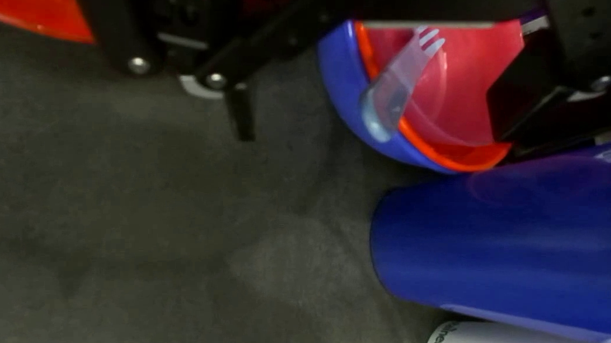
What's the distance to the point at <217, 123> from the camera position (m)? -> 0.201
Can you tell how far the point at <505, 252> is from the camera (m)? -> 0.190
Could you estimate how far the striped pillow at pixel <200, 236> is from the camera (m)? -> No striped pillow in this image
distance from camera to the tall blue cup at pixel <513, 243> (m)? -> 0.188
